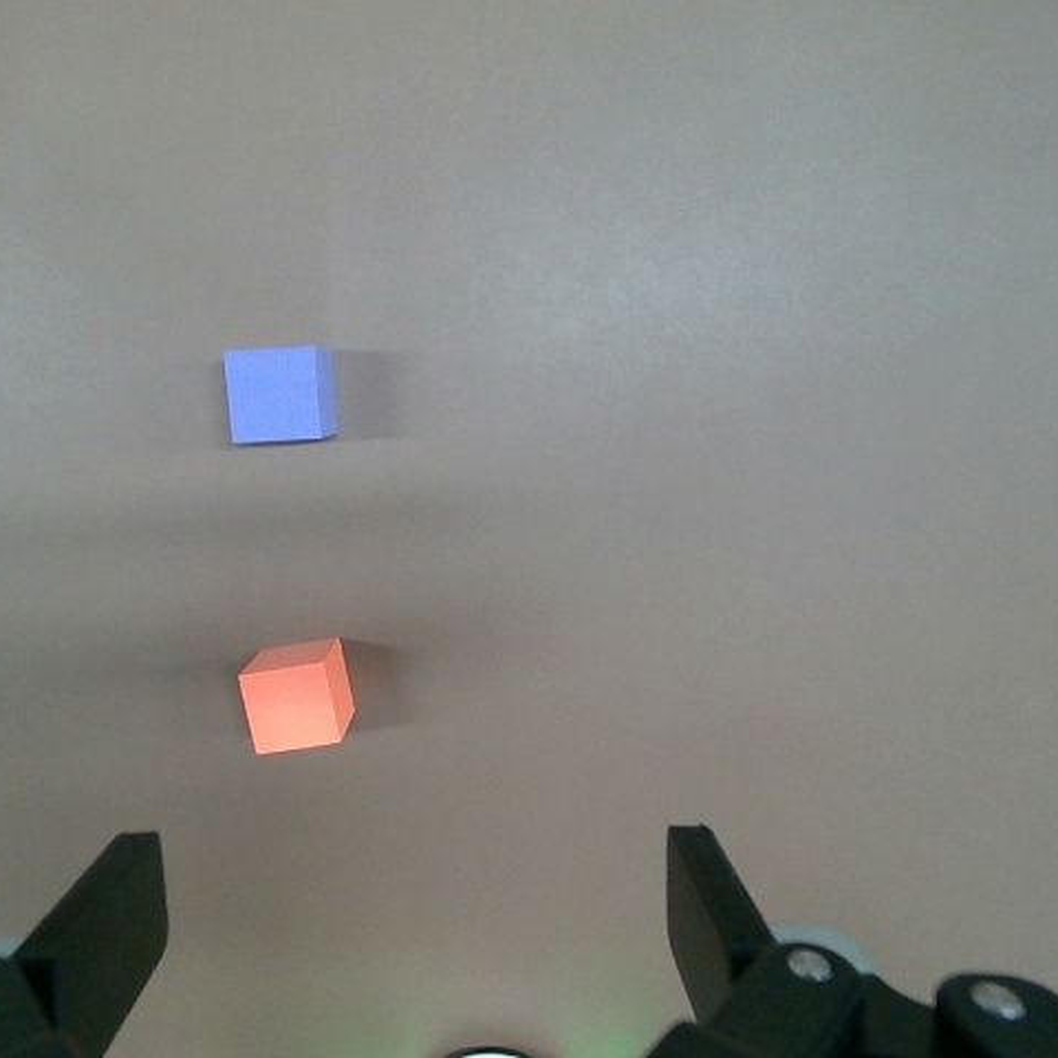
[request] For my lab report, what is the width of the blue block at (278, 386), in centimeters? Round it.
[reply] 7 centimeters
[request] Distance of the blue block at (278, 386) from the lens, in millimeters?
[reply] 555 millimeters
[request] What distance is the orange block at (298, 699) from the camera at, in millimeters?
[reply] 594 millimeters
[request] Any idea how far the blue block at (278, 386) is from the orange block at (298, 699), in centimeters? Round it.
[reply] 22 centimeters
